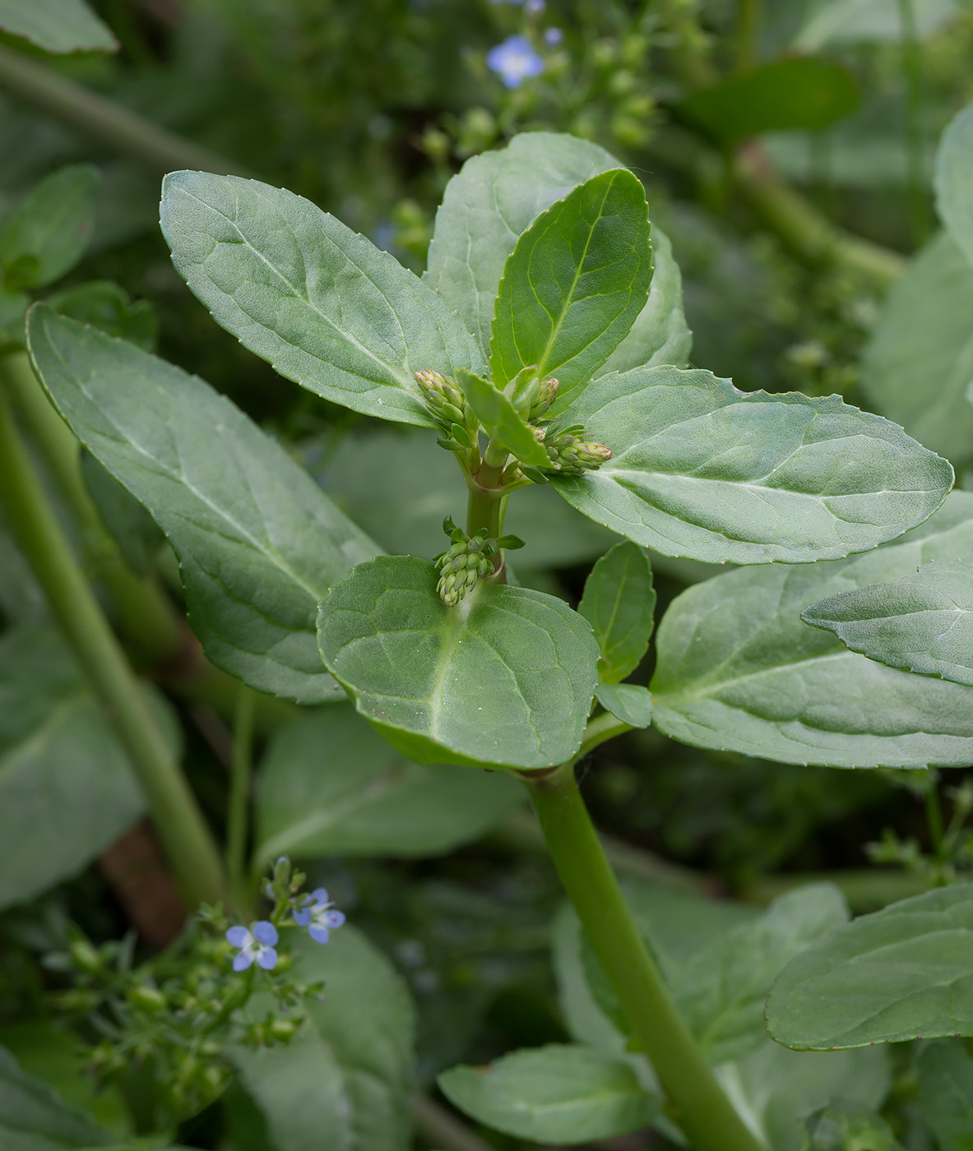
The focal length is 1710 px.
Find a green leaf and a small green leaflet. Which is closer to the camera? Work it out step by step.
Green leaf: at (209, 502), depth: about 20.1 cm
Small green leaflet: at (745, 471), depth: about 17.9 cm
Comparison: 17.9 < 20.1
Answer: small green leaflet
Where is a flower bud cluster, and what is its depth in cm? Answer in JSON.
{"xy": [448, 410], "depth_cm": 18.2}
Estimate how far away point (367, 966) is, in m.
0.27
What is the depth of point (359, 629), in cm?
17.6
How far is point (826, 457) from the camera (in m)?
0.18
